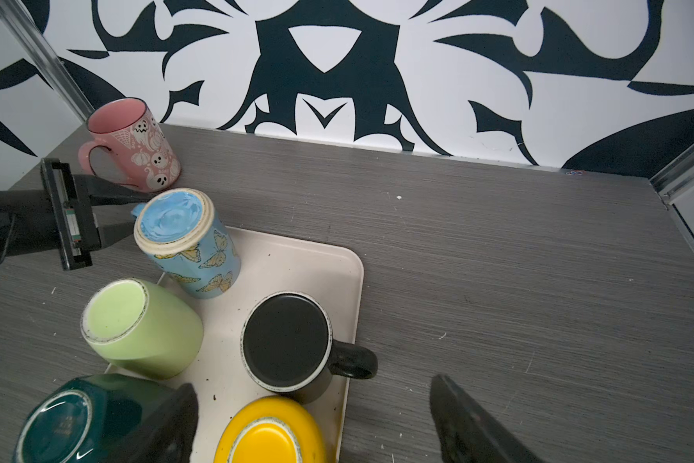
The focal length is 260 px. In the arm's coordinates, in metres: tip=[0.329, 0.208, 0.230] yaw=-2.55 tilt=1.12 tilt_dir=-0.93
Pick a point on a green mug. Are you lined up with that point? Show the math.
Green mug: pixel (140, 324)
Spot straight below the gripper: (334, 427)
Offset right in the image ≈ -0.165 m
Offset up in the image ≈ 0.069 m
Image right, in the arm's axes = (cos(yaw), sin(yaw)) = (cos(-2.55), sin(-2.55)) = (-0.830, -0.558)
Image up, in the arm's axes = (-sin(yaw), cos(yaw)) = (0.558, -0.830)
Move = offset right × image right + offset up × image up = -0.165 × (-0.830, -0.558) + 0.069 × (0.558, -0.830) = (0.175, 0.035) m
Goal = tip + move = (0.329, 0.208) + (0.175, 0.035) = (0.504, 0.243) m
Length of the move = √(0.175² + 0.035²) = 0.178 m
Lined up (within 0.02 m)? 0.178 ≥ 0.02, so no
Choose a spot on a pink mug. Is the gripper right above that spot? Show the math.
Pink mug: pixel (132, 145)
Spot straight below the gripper: (334, 427)
Offset right in the image ≈ -0.279 m
Offset up in the image ≈ 0.325 m
Image right, in the arm's axes = (cos(yaw), sin(yaw)) = (cos(-2.55), sin(-2.55)) = (-0.830, -0.558)
Image up, in the arm's axes = (-sin(yaw), cos(yaw)) = (0.558, -0.830)
Move = offset right × image right + offset up × image up = -0.279 × (-0.830, -0.558) + 0.325 × (0.558, -0.830) = (0.413, -0.114) m
Goal = tip + move = (0.329, 0.208) + (0.413, -0.114) = (0.742, 0.094) m
Length of the move = √(0.413² + (-0.114)²) = 0.428 m
Lined up (within 0.02 m)? 0.428 ≥ 0.02, so no
